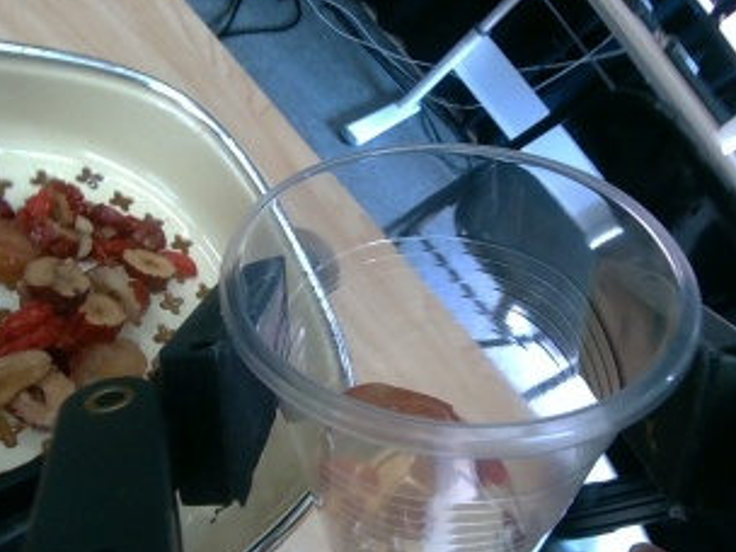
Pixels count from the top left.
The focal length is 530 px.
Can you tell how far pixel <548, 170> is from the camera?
roughly 108 mm

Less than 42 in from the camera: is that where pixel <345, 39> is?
no

